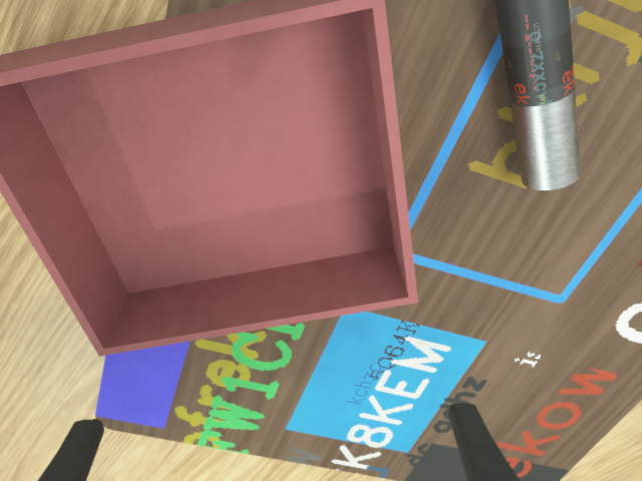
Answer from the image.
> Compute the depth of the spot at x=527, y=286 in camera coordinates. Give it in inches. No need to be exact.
Around 8 inches
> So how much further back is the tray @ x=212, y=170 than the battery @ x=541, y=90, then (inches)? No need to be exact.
Around 1 inch
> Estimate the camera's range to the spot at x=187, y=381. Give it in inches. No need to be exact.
Around 9 inches
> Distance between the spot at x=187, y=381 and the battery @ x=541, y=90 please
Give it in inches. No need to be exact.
Around 7 inches
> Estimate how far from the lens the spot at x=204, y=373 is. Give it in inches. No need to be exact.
Around 9 inches
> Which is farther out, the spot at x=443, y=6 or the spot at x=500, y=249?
The spot at x=500, y=249
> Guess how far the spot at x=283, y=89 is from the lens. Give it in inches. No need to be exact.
Around 6 inches
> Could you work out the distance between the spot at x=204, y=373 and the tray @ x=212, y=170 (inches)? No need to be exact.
Around 4 inches
